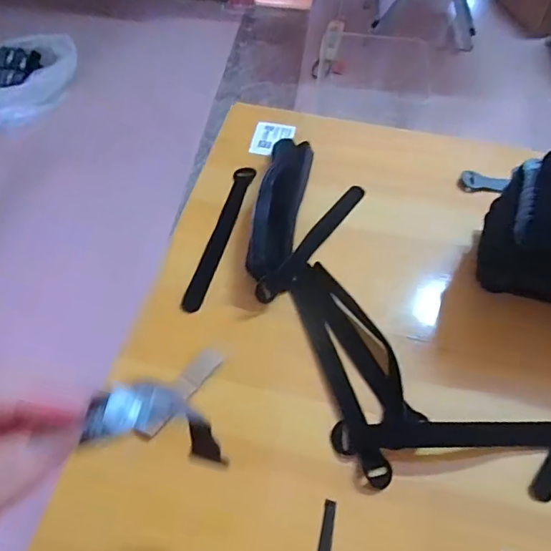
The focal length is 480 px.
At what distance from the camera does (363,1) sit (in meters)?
1.667

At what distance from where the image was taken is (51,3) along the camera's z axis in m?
1.689

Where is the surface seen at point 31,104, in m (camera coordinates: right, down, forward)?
(-0.676, -0.475, 1.322)

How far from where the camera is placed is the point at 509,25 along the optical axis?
66.11 inches

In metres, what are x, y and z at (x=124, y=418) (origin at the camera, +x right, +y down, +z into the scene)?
(-0.060, 0.056, 0.188)

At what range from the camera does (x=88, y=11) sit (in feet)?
5.624

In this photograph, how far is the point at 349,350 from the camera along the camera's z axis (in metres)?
0.436

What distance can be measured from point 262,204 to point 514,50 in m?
1.518

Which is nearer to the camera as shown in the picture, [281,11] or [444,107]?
[444,107]

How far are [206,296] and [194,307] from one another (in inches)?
0.62

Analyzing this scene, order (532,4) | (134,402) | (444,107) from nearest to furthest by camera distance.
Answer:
(134,402) → (444,107) → (532,4)

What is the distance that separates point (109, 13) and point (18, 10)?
302 millimetres

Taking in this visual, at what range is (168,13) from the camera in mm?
1760

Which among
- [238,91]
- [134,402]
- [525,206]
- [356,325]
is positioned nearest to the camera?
[134,402]

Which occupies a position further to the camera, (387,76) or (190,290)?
(387,76)

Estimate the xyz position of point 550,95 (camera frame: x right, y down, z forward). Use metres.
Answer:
(0.847, -0.554, 1.468)

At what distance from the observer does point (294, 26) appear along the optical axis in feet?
5.397

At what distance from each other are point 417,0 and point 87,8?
116.6 cm

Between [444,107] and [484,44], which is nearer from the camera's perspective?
[444,107]

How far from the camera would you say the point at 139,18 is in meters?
1.762

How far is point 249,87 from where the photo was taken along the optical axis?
4.768 ft

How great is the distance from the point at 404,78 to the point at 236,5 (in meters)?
0.685
